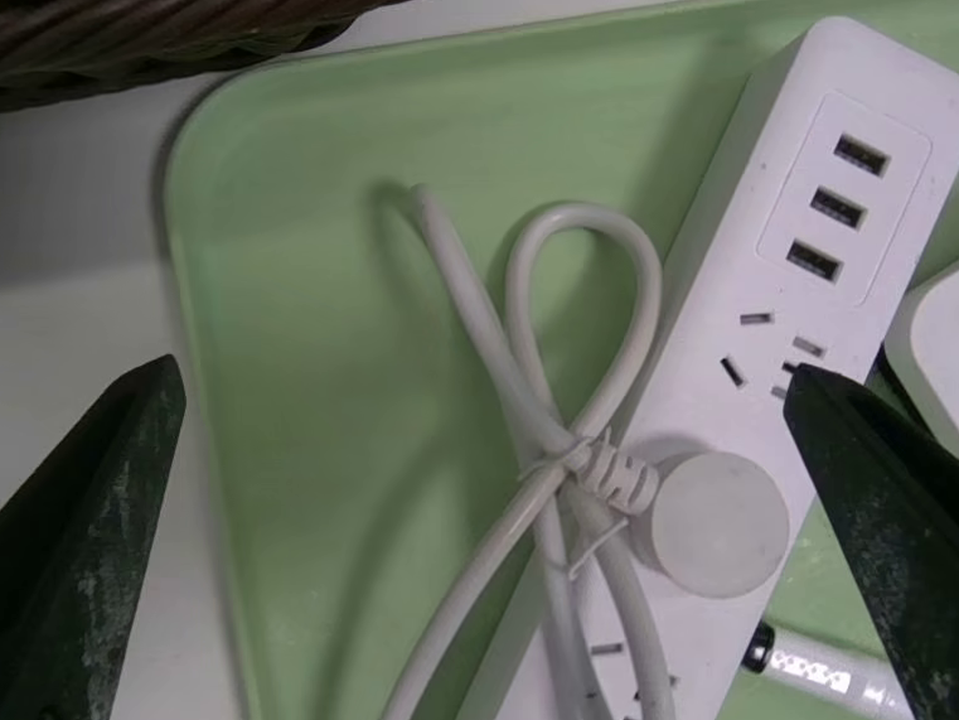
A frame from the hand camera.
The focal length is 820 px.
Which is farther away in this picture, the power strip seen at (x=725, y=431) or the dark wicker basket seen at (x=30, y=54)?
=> the power strip
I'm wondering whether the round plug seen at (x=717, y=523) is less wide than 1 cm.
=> no
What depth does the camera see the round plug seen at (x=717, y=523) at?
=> 0.173 m
